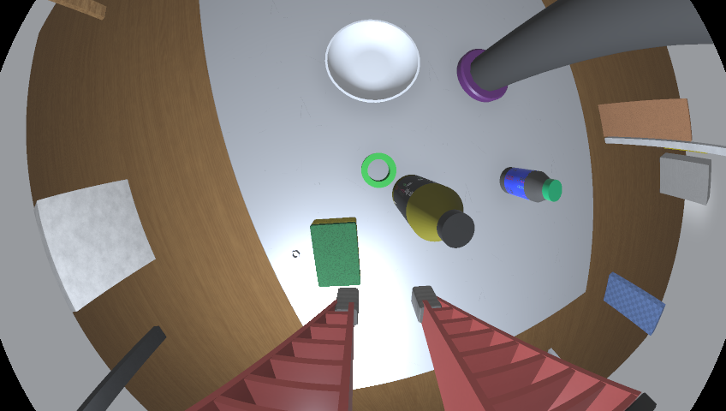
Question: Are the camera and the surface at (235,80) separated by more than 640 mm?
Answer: No.

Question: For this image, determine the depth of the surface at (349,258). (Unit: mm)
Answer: It's roughly 348 mm from the lens.

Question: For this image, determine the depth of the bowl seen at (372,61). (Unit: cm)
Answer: 31 cm, roughly.

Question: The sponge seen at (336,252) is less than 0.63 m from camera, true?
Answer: Yes.

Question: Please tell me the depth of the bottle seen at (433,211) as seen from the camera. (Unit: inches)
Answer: Roughly 8 in.

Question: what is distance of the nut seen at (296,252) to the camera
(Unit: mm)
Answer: Estimated at 372 mm.

